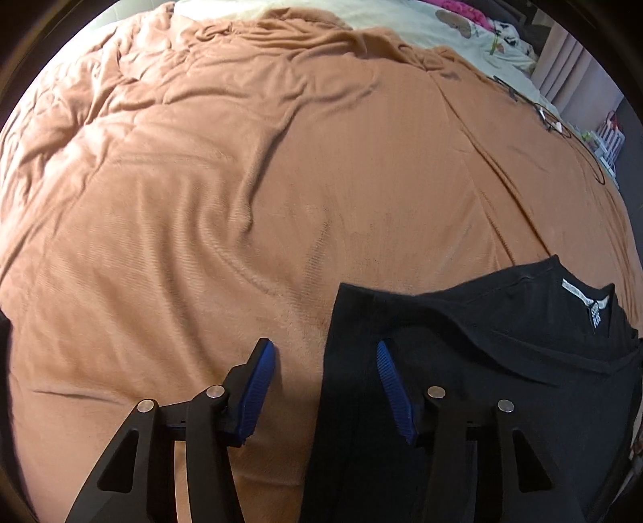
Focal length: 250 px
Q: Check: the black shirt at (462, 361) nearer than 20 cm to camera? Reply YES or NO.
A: YES
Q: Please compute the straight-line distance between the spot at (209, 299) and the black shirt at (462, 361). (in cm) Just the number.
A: 14.5
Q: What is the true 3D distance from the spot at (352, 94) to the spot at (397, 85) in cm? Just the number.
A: 7.4
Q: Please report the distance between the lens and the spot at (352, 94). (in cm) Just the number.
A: 22.2
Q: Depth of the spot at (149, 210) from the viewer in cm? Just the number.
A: 14.3
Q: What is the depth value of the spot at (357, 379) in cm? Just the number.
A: 11.3
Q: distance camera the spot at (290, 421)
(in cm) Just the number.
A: 10.2
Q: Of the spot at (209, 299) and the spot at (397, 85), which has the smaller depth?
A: spot at (209, 299)
